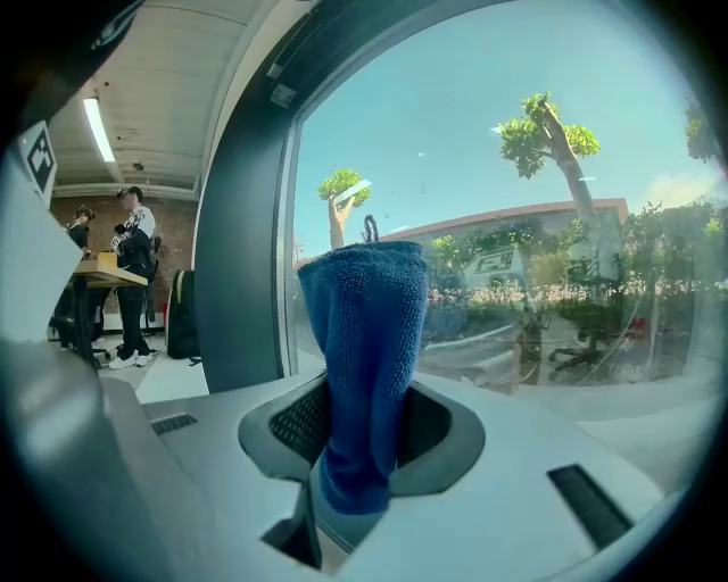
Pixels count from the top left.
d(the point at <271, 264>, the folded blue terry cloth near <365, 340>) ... 9.6 in.
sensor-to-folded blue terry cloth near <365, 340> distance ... 3.0 in.
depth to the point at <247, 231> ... 9.0 in.
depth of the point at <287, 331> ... 10.5 in.
